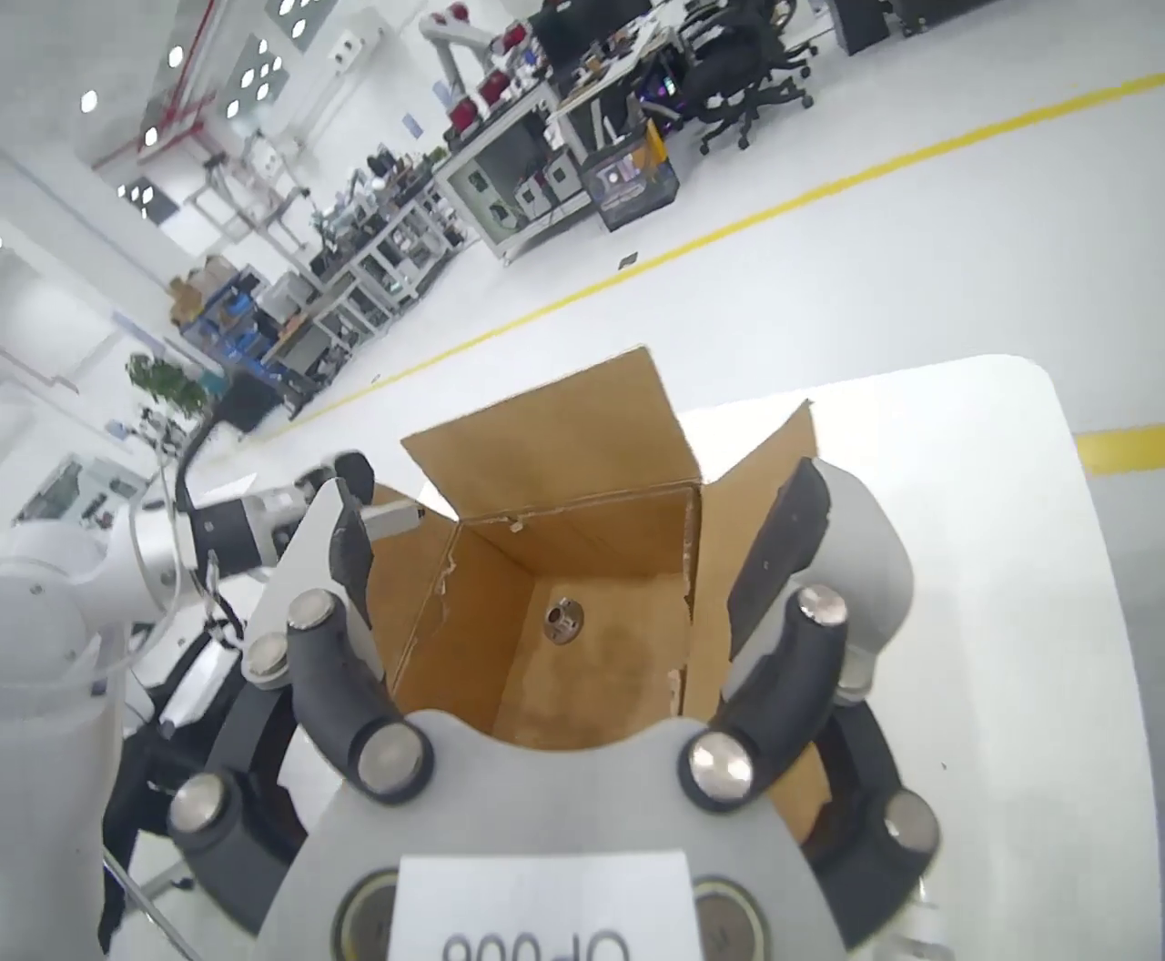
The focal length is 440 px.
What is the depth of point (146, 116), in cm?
492.3
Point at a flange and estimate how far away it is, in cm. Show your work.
Position in the image: (561, 622)
Edge pixels: (547, 637), (580, 604)
Size in pixels = sqrt((580 - 547)^2 + (637 - 604)^2) = 47 px
Real size: about 5.7 cm
Distance from the camera = focal length * real size / size in pixels = 440 * 5.7 / 47 = 53.4 cm
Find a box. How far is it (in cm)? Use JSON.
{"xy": [546, 440], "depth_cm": 37.2}
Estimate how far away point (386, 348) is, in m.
4.44
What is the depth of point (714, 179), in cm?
245.0
